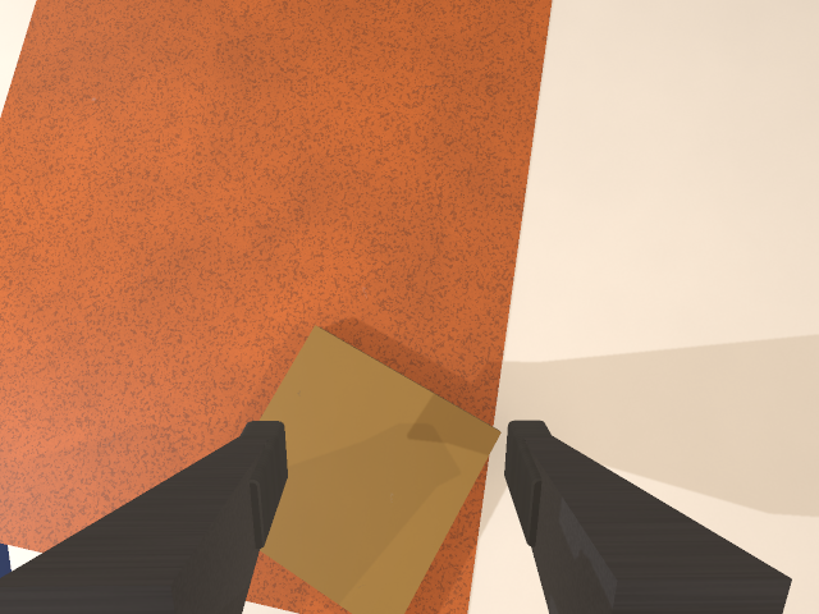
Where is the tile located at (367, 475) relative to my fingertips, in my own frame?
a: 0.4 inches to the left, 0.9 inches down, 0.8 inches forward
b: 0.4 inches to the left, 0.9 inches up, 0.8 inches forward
a
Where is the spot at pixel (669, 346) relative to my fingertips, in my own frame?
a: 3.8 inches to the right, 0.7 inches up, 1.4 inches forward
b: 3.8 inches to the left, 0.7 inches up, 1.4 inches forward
a
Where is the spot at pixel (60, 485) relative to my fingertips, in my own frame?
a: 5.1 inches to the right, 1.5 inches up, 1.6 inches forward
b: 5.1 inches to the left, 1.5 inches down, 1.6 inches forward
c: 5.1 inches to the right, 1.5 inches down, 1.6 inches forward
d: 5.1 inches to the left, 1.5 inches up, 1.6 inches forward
b
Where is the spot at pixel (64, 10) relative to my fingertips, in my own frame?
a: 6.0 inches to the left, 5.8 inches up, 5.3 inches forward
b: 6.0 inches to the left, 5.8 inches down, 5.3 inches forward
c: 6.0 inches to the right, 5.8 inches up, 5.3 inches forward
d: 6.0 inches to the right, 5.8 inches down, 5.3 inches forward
a
